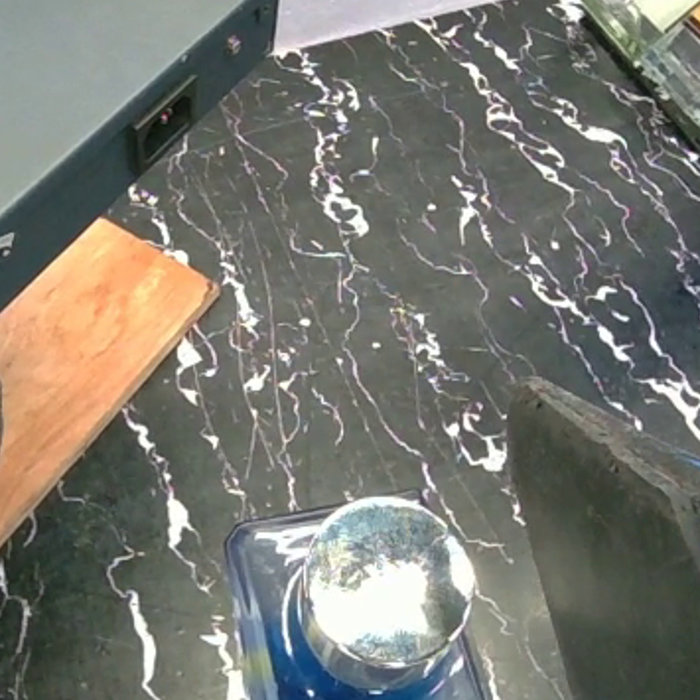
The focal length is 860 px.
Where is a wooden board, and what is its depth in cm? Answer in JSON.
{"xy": [91, 326], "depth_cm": 55.0}
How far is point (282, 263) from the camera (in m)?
0.594
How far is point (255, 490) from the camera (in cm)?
50.0
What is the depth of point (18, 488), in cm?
48.8
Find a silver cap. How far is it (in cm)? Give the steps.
Location: (387, 570)
Opposite edges: (359, 686), (411, 502)
Size in pixels = √((411 - 359)² + (686 - 502)²) = 191 px
Actual size ≈ 3.7 cm
Distance from the camera = focal length × actual size / size in pixels = 860 × 3.7 / 191 = 16.7 cm
